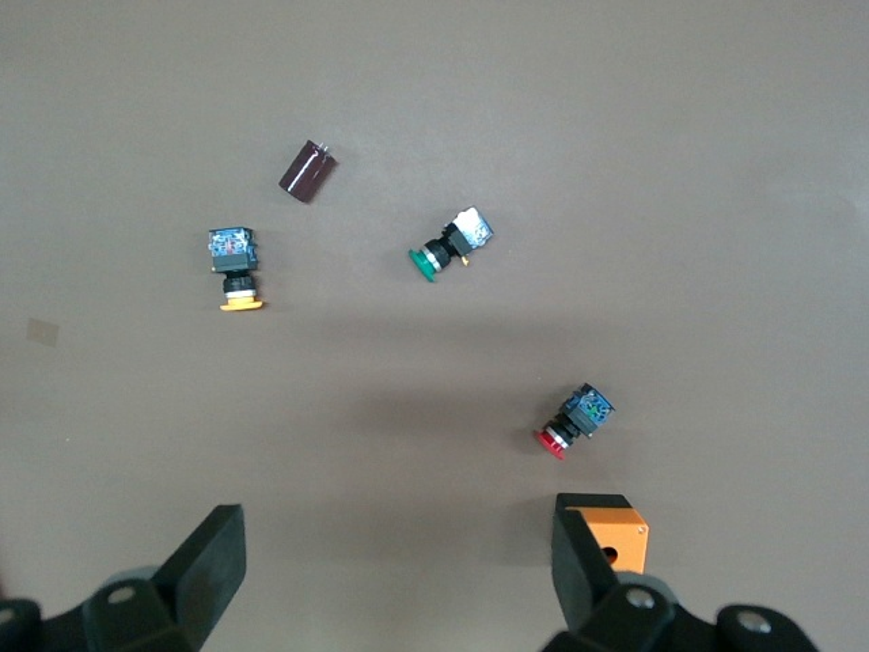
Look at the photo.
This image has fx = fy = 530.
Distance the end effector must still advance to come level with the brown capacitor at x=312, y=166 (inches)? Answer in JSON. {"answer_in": 13.6}
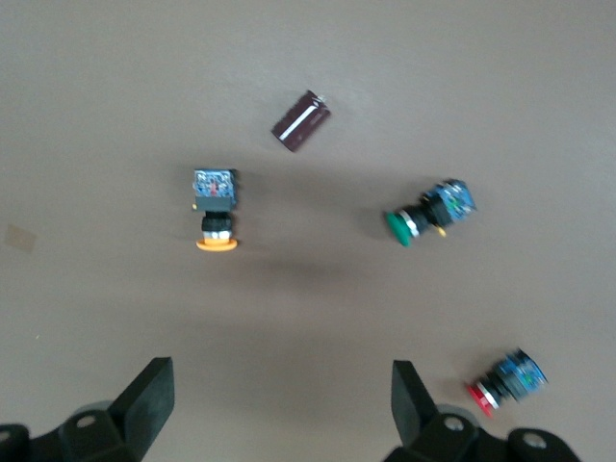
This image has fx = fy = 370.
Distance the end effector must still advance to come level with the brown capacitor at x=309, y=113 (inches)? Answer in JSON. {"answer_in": 7.3}
